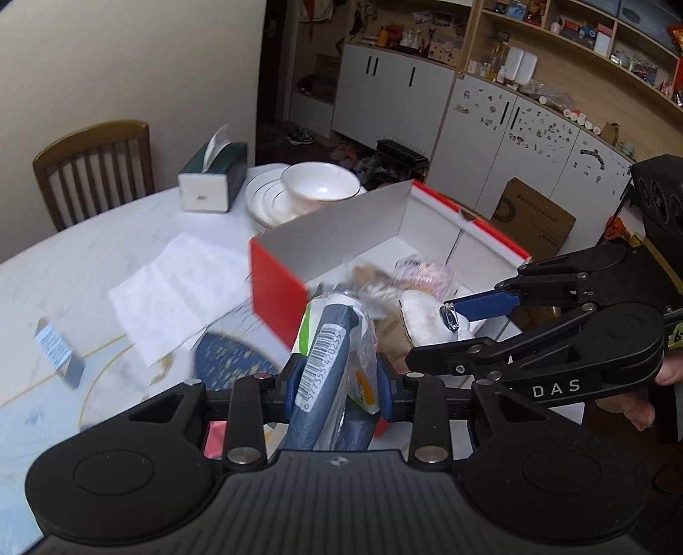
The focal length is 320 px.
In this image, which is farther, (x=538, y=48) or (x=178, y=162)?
(x=538, y=48)

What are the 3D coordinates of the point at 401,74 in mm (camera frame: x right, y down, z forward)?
(435, -1435, 1820)

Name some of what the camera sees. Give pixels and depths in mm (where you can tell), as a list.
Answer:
- box [278,290]: 302 mm
- clear plastic packet [329,354]

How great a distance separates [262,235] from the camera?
310 mm

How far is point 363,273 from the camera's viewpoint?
1.254 ft

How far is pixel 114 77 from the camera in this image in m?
0.69

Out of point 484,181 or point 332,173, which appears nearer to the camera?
point 332,173

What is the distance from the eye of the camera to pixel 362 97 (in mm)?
2145

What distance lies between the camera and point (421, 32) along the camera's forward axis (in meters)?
1.80

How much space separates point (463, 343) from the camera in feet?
0.51

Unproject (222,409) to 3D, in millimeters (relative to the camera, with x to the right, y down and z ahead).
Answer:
(-36, 38, 89)

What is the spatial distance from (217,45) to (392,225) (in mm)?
1029

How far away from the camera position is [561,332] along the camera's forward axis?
0.12 m

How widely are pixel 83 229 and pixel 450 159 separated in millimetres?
1990

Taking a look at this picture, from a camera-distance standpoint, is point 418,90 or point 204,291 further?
point 418,90

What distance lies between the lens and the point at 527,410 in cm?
7.4

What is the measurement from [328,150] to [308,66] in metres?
0.85

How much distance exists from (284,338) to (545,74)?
83.50 inches
